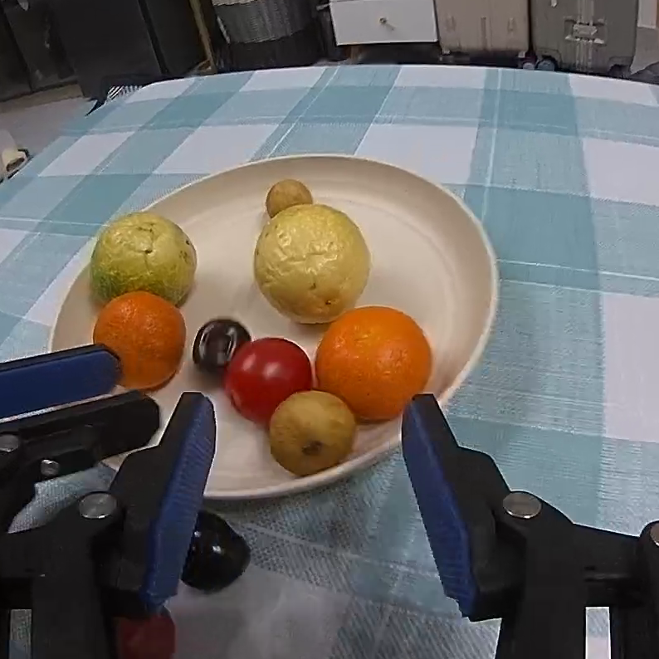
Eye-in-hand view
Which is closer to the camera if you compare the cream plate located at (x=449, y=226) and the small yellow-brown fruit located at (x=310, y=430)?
The small yellow-brown fruit is the nearer one.
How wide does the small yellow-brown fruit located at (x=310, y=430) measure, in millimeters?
Best guess: 28 mm.
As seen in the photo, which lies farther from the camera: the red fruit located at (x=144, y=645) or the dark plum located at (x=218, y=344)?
Looks like the dark plum.
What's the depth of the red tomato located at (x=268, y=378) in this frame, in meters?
Roughly 0.168 m from the viewpoint.
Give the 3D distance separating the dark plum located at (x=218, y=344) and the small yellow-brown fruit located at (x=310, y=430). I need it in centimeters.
Roughly 6.0 cm.
